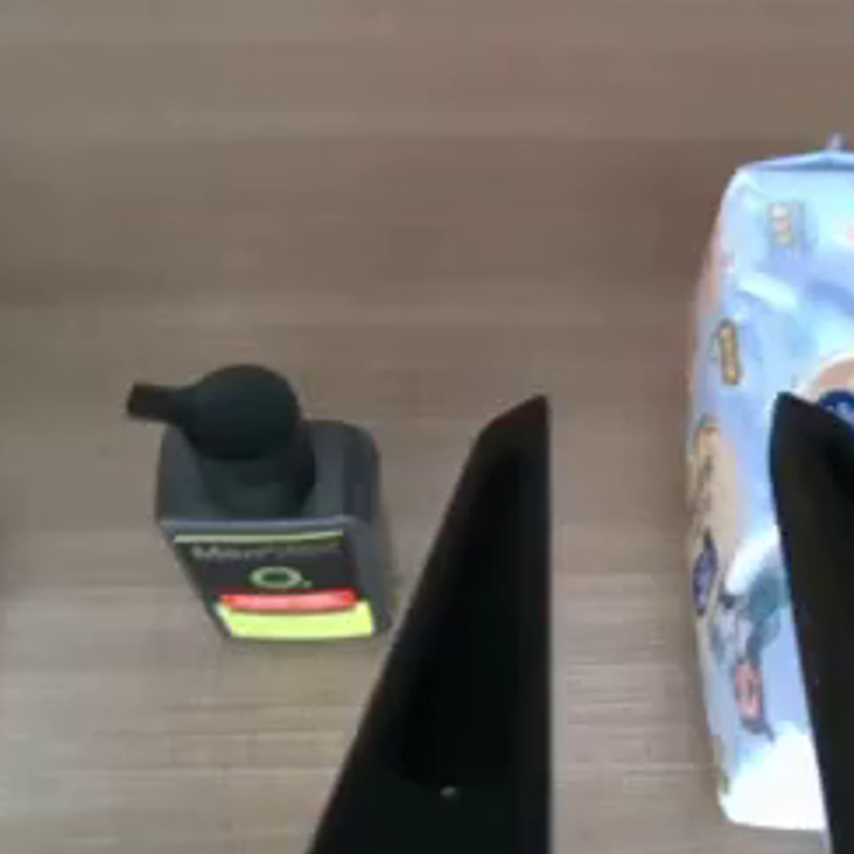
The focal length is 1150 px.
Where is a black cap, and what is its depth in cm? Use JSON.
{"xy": [236, 411], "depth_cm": 32.5}
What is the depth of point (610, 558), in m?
0.457
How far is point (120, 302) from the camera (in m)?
0.488
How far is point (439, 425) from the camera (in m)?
0.477
